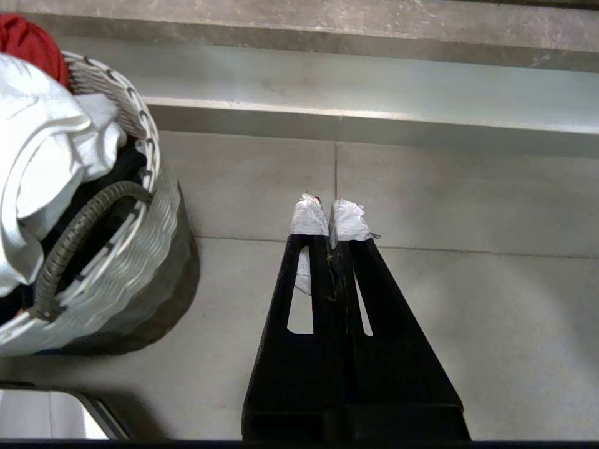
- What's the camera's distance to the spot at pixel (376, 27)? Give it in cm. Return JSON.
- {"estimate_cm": 61.0}
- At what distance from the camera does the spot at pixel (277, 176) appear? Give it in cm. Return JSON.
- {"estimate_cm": 81.2}
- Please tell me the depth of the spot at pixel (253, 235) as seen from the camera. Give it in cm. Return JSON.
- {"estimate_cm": 75.9}
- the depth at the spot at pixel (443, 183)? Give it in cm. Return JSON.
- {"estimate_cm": 81.7}
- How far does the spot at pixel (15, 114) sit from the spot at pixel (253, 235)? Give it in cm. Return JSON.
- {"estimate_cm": 46.2}
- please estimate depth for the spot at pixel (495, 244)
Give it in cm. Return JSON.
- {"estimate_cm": 77.3}
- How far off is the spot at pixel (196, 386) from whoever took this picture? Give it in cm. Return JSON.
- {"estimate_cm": 64.7}
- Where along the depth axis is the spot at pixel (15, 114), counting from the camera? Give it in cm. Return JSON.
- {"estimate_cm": 33.7}
